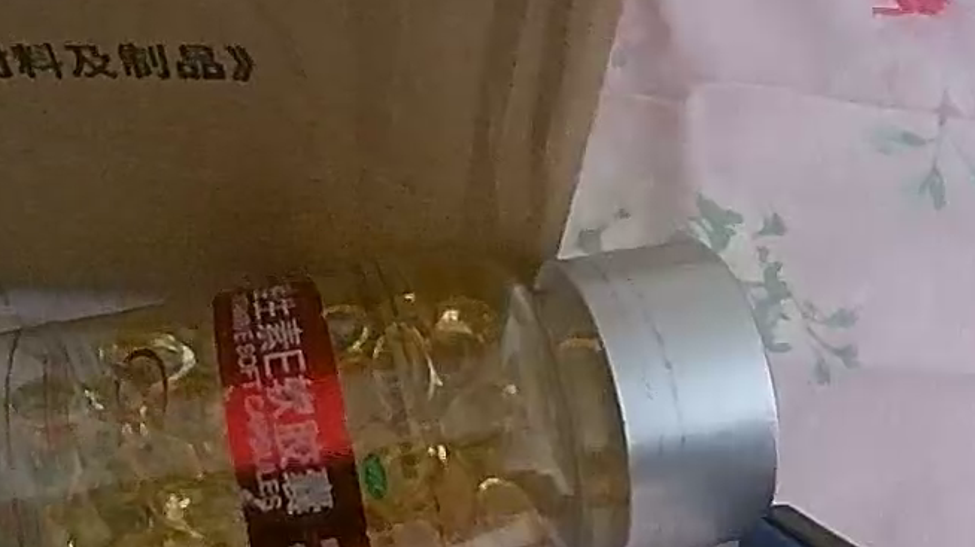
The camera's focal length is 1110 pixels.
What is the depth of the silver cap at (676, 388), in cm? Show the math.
True size ≈ 3.5 cm
Edges: (636, 249), (722, 543)
Apparent size = √((722 - 636)² + (543 - 249)²) = 306 px
Depth = focal length · true size / apparent size = 1110 · 3.5 / 306 = 12.7 cm
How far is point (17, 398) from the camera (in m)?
0.116
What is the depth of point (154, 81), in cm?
11.0
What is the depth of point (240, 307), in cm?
12.5
